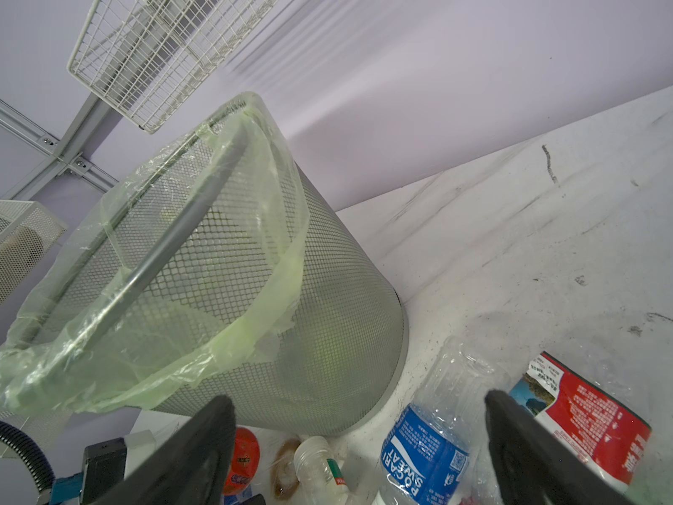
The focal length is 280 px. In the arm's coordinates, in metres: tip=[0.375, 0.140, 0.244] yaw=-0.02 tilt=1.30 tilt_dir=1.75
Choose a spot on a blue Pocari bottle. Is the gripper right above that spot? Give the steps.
Blue Pocari bottle: at (434, 440)
Spot straight below the gripper: (515, 491)
Offset right in the picture ~ -0.039 m
Offset up in the picture ~ 0.025 m
Picture right, in the arm's axes = (cos(yaw), sin(yaw)) = (cos(-0.02), sin(-0.02)) = (1.000, -0.020)
Picture up, in the arm's axes = (-sin(yaw), cos(yaw)) = (0.020, 1.000)
Move = offset right * picture right + offset up * picture up = -0.039 * (1.000, -0.020) + 0.025 * (0.020, 1.000) = (-0.038, 0.026) m
Goal = tip + move = (0.375, 0.140) + (-0.038, 0.026) = (0.337, 0.166) m
Distance to move = sqrt((-0.038)**2 + 0.026**2) = 0.046 m
Lined up (within 0.02 m)? 0.046 >= 0.02, so no
